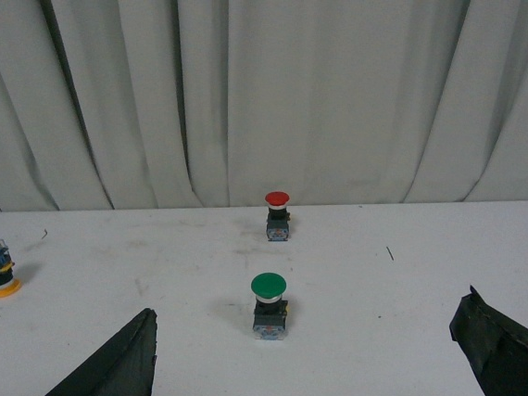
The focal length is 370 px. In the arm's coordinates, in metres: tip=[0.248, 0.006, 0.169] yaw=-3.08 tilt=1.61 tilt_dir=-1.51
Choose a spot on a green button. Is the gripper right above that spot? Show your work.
Green button: pixel (269, 285)
Spot straight below the gripper: below the image
Error right in the image ≈ -0.007 m
Error up in the image ≈ 0.245 m
Image right, in the arm's axes = (cos(yaw), sin(yaw)) = (cos(-3.08), sin(-3.08)) = (-0.998, -0.062)
Image up, in the arm's axes = (-sin(yaw), cos(yaw)) = (0.062, -0.998)
Move = error right × image right + error up × image up = -0.007 × (-0.998, -0.062) + 0.245 × (0.062, -0.998) = (0.022, -0.244) m
Target = tip + move = (0.248, 0.006) + (0.022, -0.244) = (0.270, -0.238) m
Distance to move = √(0.022² + (-0.244)²) = 0.245 m
Lined up (within 0.02 m)? 0.245 ≥ 0.02, so no
